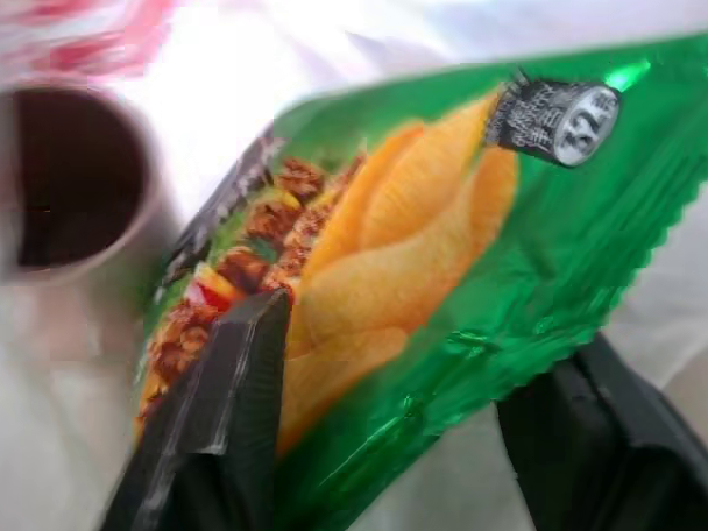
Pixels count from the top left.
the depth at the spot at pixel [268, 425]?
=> About 76 millimetres.
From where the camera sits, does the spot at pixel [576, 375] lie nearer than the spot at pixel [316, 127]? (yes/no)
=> Yes.
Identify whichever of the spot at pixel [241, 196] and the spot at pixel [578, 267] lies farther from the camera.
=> The spot at pixel [241, 196].
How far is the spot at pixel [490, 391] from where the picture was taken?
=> About 72 millimetres.
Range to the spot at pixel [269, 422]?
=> About 77 millimetres.
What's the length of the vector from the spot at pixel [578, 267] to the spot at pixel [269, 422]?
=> About 54 millimetres.
